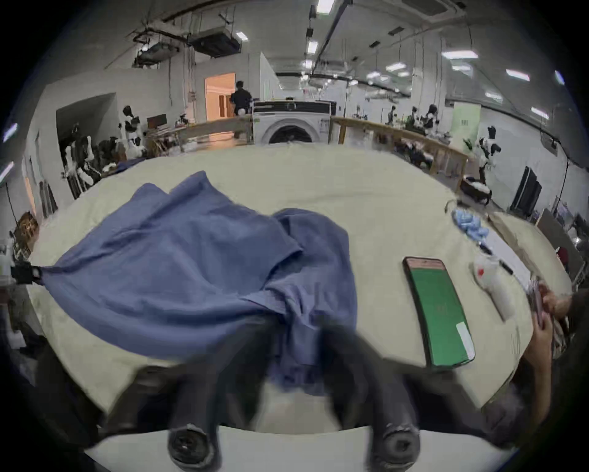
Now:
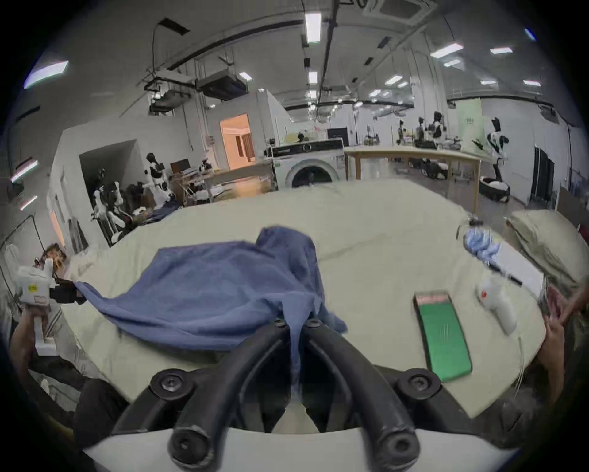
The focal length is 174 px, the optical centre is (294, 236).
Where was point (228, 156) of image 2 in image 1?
[208, 114]
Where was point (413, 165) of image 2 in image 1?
[397, 150]
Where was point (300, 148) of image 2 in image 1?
[283, 106]
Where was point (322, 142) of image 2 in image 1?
[308, 103]
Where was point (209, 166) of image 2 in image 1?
[186, 121]
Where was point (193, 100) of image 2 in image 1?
[181, 54]
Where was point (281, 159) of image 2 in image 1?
[261, 114]
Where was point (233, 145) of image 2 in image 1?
[215, 105]
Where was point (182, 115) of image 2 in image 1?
[167, 68]
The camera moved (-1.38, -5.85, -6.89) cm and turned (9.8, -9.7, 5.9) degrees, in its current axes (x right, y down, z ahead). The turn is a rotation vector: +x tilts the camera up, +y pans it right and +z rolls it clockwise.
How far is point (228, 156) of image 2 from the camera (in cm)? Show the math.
Same point in image 1: (208, 114)
Lens distortion: too large to triangulate
Depth ≈ 596.7 cm
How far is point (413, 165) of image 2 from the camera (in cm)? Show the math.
Same point in image 1: (397, 150)
Lens distortion: too large to triangulate
Depth ≈ 394.8 cm
